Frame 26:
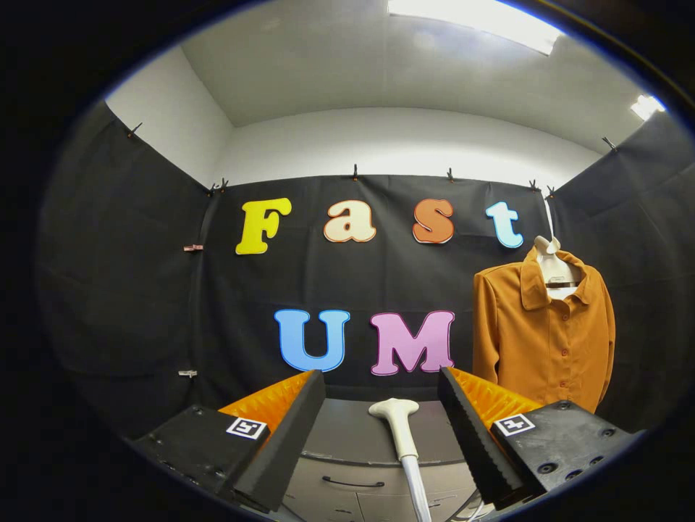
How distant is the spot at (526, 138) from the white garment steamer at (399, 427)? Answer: ~2.279 metres
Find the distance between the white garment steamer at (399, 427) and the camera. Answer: ~0.338 metres
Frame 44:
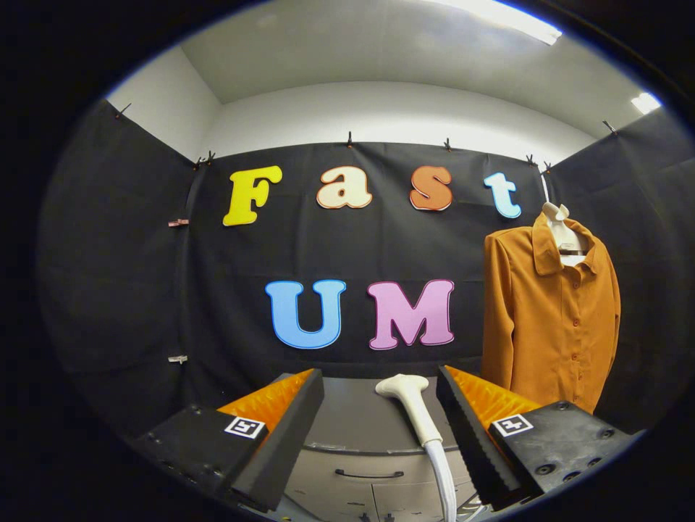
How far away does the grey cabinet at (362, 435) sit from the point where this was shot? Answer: ~0.298 metres
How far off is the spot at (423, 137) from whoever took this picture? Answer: ~1.058 metres
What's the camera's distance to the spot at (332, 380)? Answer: ~0.507 metres
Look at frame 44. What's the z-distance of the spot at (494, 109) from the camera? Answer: ~1.153 metres
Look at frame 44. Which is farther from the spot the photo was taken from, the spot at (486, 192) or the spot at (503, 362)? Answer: The spot at (486, 192)
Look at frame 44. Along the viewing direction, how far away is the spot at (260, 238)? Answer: ~0.963 metres
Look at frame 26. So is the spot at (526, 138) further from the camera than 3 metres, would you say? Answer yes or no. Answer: No
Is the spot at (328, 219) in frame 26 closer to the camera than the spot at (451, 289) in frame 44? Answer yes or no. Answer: No
